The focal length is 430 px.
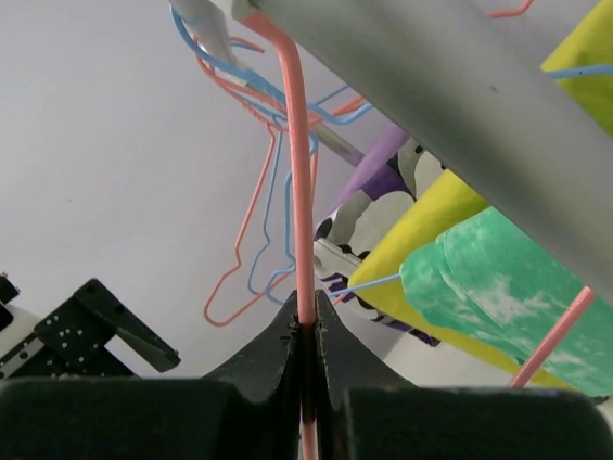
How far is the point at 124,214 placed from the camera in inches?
29.04

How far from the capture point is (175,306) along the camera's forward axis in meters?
0.805

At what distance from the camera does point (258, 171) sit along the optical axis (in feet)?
2.474

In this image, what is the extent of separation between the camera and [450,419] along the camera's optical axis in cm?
3.1

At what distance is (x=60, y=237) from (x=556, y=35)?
0.800 meters

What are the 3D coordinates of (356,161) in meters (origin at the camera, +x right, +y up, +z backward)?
(0.067, 0.092, -0.571)

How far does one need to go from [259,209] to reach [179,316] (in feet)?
0.847

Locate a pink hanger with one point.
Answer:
(294, 168)

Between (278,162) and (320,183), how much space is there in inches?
3.54

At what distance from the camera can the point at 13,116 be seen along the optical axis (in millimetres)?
666

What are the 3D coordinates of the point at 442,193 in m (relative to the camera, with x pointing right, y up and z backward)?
(0.106, 0.028, -0.329)

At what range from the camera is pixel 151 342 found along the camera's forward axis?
1.090ft

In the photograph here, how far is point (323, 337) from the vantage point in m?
0.097

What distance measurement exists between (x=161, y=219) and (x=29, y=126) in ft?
0.795

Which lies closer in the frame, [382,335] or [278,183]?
[278,183]

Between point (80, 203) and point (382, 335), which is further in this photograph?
point (382, 335)

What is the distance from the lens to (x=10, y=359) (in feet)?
1.079

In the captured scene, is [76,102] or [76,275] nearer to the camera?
[76,102]
